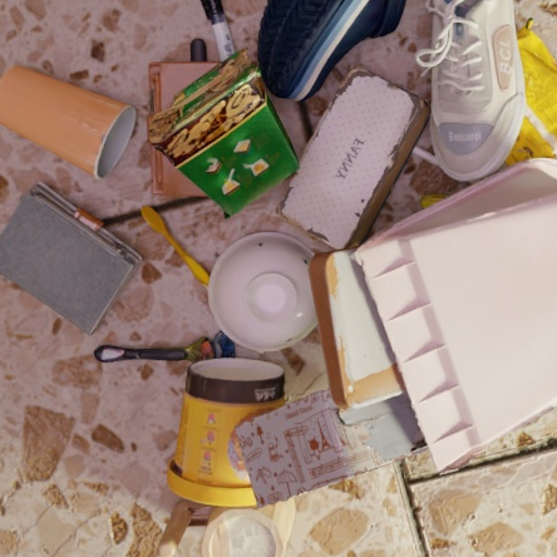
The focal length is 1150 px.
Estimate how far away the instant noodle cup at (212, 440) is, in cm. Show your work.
Opposite edges: (242, 358), (214, 507)
Physical span ≈ 14.5 cm
Span in pixels = sqrt((242 - 214)^2 + (507 - 358)^2) = 152 px
Distance = focal length * physical span / span in pixels = 1150 * 14.5 / 152 = 109.7 cm
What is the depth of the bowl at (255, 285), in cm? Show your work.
Opposite edges: (261, 232), (261, 353)
Physical span ≈ 11.7 cm
Span in pixels = 353 - 232 = 121 px
Distance = focal length * physical span / span in pixels = 1150 * 11.7 / 121 = 111.2 cm
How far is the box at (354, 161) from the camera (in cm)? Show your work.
Opposite edges: (395, 83), (311, 236)
Physical span ≈ 16.7 cm
Span in pixels = sqrt((395 - 311)^2 + (236 - 83)^2) = 175 px
Distance = focal length * physical span / span in pixels = 1150 * 16.7 / 175 = 109.7 cm
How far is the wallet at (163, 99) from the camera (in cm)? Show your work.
Opposite edges: (185, 61), (185, 198)
Physical span ≈ 13.2 cm
Span in pixels = 198 - 61 = 137 px
Distance = focal length * physical span / span in pixels = 1150 * 13.2 / 137 = 110.8 cm
